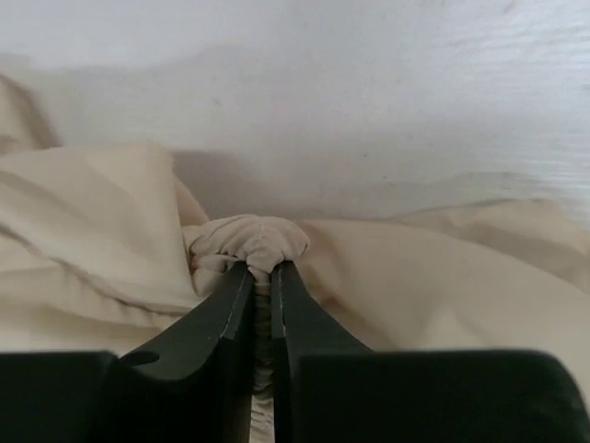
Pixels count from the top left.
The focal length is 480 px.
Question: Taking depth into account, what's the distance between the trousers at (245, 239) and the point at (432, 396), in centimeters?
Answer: 11.0 cm

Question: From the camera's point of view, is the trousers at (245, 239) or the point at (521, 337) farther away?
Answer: The point at (521, 337)

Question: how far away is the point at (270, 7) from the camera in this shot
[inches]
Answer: 9.0 in

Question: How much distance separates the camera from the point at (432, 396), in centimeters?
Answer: 3.2 cm

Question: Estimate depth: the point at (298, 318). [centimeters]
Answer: 9.4 cm

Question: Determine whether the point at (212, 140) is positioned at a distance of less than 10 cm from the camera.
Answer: No

